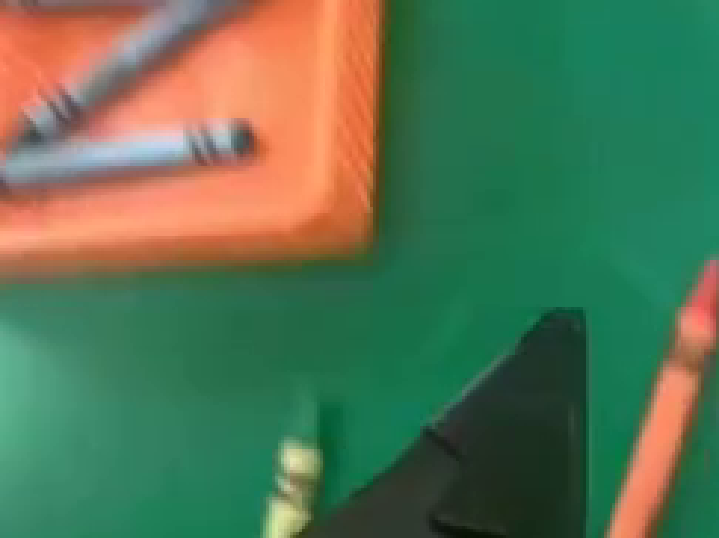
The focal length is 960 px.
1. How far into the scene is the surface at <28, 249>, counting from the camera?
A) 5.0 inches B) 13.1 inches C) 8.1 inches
C
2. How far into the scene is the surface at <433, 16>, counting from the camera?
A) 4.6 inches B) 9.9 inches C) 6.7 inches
B
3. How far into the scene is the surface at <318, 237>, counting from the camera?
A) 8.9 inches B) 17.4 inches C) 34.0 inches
A
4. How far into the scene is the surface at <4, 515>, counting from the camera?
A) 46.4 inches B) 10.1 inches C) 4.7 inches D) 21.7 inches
B
